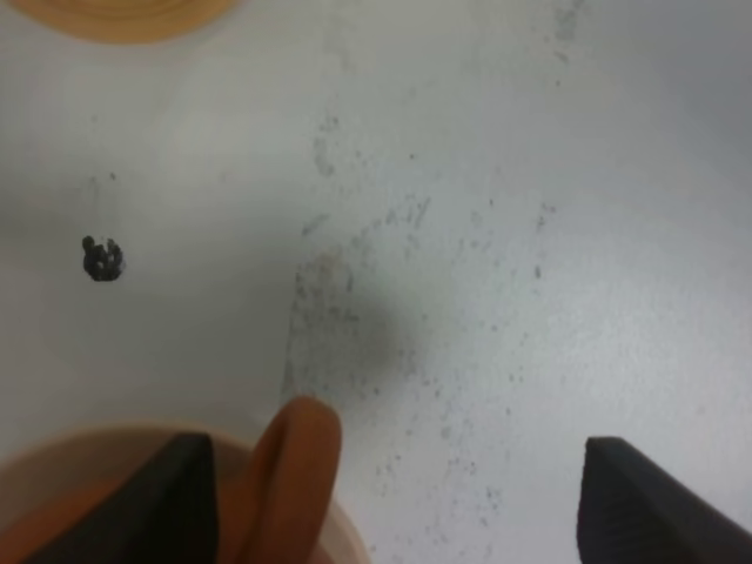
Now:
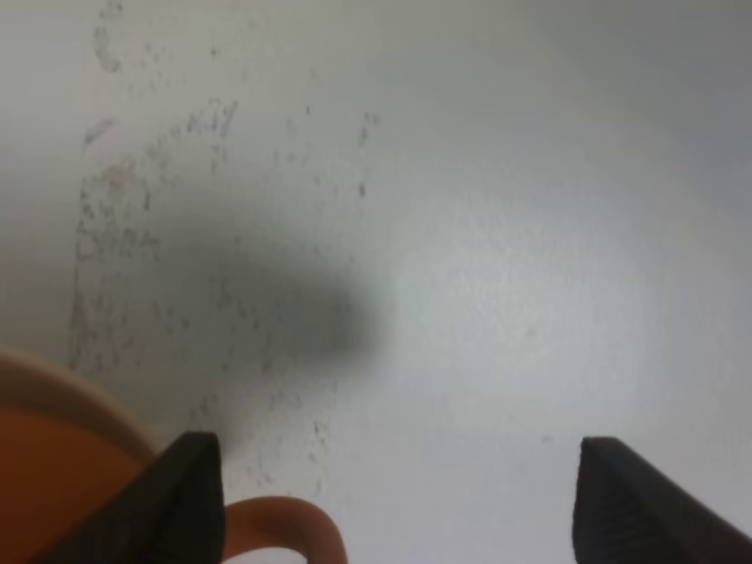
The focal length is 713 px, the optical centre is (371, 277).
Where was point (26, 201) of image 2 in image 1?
[233, 298]
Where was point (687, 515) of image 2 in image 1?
on the gripper
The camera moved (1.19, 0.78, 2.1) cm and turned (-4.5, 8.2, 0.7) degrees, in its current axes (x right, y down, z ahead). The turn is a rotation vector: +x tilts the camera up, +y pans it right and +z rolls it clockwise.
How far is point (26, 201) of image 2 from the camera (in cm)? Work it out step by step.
Same point in image 1: (233, 298)
Lens distortion: small
Corrected for the turn = (233, 298) rotated by (4.5, -8.2, -0.7) degrees = (123, 244)
Disparity in x = 123 − 26 = 97 px
Pixels from centre = 123 − 371 = -248 px
Depth = (focal length × move right − pixels from centre × move ahead) ÷ disparity = (713 × 1.19 − (-248) × 2.1) ÷ 97 = (848.47 − (-520.8)) ÷ 97 = 1369.27 ÷ 97 = 14.1 cm
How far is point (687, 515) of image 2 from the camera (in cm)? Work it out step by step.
Same point in image 1: it moves with the camera, so can't triangulate
Estimated depth ≈ 9.0 cm
